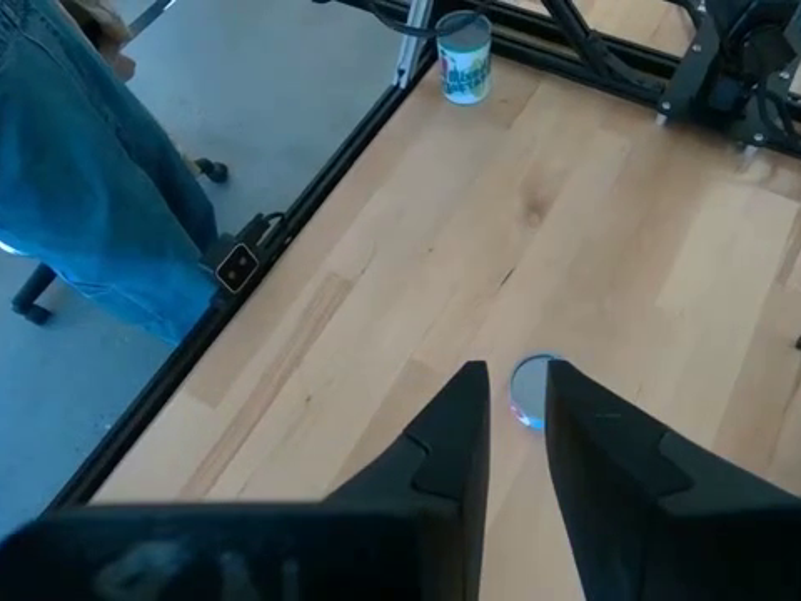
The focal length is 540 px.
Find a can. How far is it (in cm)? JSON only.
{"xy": [463, 44], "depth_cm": 61.3}
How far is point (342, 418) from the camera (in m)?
0.513
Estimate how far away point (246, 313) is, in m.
0.571
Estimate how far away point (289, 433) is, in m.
0.510
